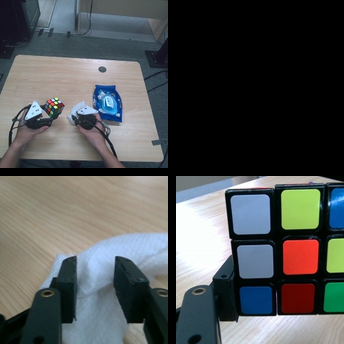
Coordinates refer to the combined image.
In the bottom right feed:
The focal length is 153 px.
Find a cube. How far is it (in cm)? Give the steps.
Position in the image: (298, 250)
Opposite edges: (283, 257), (318, 257)
Size in pixels = 318 - 283 = 35 px
Actual size ≈ 1.7 cm
Depth = focal length × actual size / size in pixels = 153 × 1.7 / 35 = 7.4 cm
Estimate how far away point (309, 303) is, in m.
0.080
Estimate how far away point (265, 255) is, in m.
0.074
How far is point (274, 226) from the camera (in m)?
0.070
